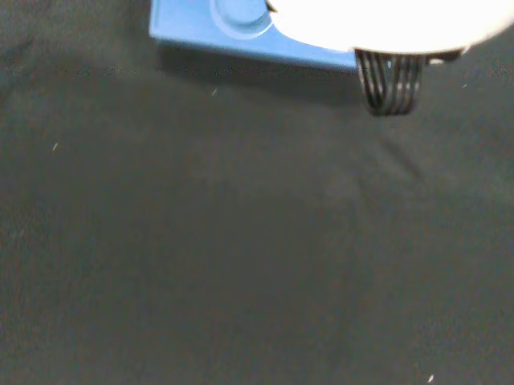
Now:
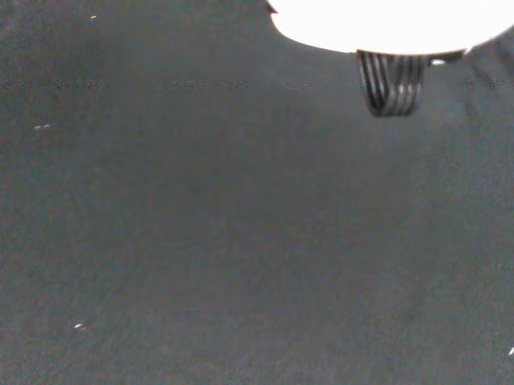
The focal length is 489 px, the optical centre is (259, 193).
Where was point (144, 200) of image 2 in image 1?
[106, 283]
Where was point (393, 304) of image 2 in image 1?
[322, 349]
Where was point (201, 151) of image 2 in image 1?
[152, 238]
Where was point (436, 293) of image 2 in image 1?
[358, 335]
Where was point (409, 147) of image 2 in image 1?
[320, 217]
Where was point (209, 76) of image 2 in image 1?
[155, 178]
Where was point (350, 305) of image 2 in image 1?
[286, 354]
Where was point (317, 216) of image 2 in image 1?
[252, 281]
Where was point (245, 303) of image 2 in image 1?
[196, 362]
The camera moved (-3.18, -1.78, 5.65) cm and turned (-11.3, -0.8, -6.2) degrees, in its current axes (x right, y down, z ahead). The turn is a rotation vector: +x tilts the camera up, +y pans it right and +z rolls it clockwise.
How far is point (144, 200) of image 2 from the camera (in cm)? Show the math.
Same point in image 1: (106, 283)
Lens distortion: small
Without the rotation = (106, 283) rotated by (11.3, 0.8, 6.2) degrees = (112, 169)
Parallax in x = 112 - 144 = -32 px
Pixels from centre = 112 - 259 = -147 px
Depth = (focal length * move right - pixels from centre * move ahead) / parallax = (489 * (-3.18) - (-147) * 5.65) / (-32) = (-1555.02 - (-830.55)) / (-32) = -724.47 / (-32) = 22.6 cm
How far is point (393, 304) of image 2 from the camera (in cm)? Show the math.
Same point in image 1: (322, 349)
Lens distortion: small
Without the rotation = (322, 349) rotated by (11.3, 0.8, 6.2) degrees = (315, 254)
Parallax in x = 315 - 393 = -78 px
Pixels from centre = 315 - 259 = 56 px
Depth = (focal length * move right - pixels from centre * move ahead) / parallax = (489 * (-3.18) - 56 * 5.65) / (-78) = (-1555.02 - 316.4) / (-78) = -1871.42 / (-78) = 24.0 cm
